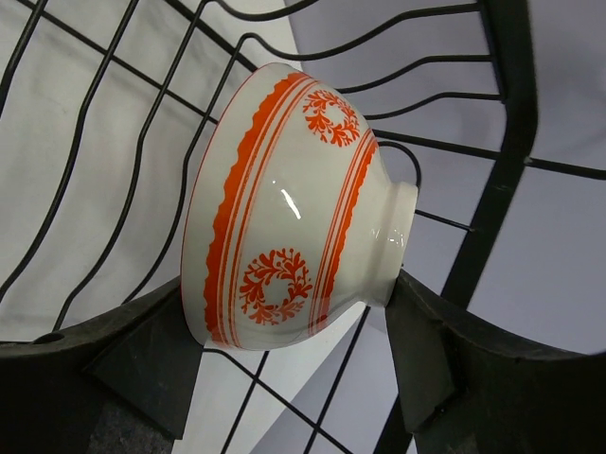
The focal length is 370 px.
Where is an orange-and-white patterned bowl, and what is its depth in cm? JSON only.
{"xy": [297, 226], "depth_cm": 10.1}
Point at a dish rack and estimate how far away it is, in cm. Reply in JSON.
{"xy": [506, 23], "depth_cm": 12.5}
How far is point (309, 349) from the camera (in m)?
0.385
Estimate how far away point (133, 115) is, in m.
0.183
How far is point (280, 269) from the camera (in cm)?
10.3
